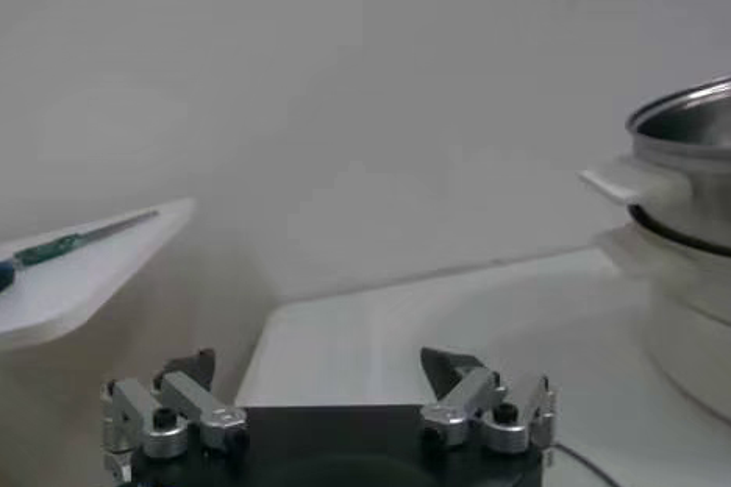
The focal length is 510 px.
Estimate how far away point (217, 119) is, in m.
0.705
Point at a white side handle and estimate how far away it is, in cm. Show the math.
Pixel: (628, 181)
Opposite edges: (581, 178), (689, 183)
Size in pixels = √((689 - 581)² + (183 - 178)²) = 108 px
Physical size ≈ 7.5 cm
Distance from the camera = focal length × physical size / size in pixels = 510 × 7.5 / 108 = 35.4 cm
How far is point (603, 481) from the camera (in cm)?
36.4
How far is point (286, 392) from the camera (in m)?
0.571
